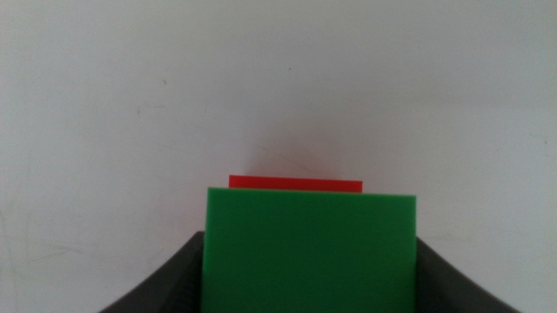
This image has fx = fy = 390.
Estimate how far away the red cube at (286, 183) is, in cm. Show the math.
Real size ≈ 6.6 cm
Edge pixels: (229, 181), (362, 186)
Apparent size = √((362 - 229)² + (186 - 181)²) = 133 px
Depth = focal length · real size / apparent size = 390 · 6.6 / 133 = 19.4 cm
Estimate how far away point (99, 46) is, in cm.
20.3
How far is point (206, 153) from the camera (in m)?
0.198
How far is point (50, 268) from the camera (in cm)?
19.9
